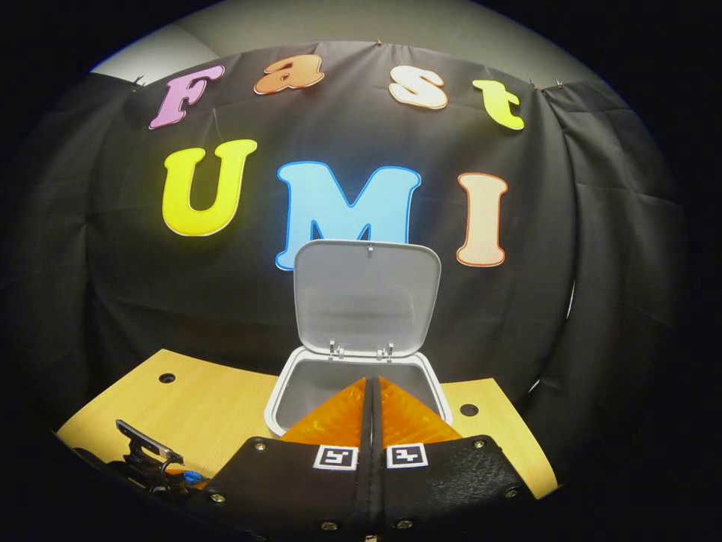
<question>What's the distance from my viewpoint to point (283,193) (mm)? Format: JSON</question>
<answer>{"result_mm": 525}</answer>
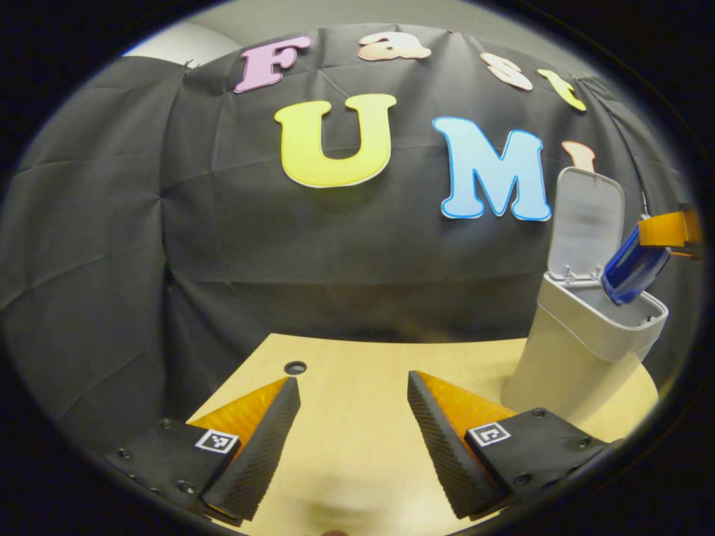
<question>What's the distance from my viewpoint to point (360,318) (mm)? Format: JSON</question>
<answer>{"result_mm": 680}</answer>
